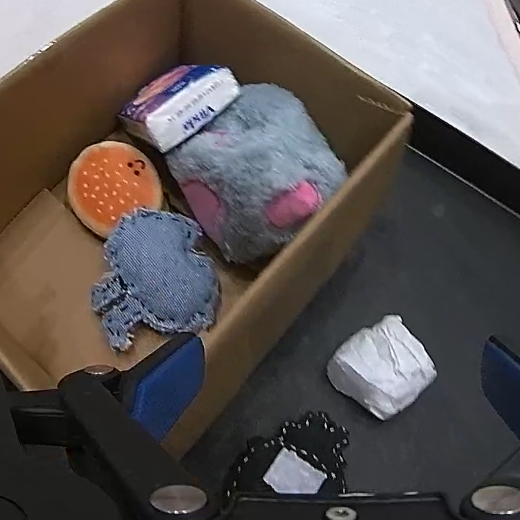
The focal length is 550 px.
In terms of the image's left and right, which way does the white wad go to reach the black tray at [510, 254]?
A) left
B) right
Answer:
B
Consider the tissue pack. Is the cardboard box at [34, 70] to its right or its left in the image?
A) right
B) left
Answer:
B
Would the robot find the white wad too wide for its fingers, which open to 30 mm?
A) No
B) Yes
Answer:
B
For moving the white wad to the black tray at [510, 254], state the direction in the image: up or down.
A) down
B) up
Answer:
B
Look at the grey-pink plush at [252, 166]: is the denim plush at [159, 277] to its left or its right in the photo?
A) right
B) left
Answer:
B
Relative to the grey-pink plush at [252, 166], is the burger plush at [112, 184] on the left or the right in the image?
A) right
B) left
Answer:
B
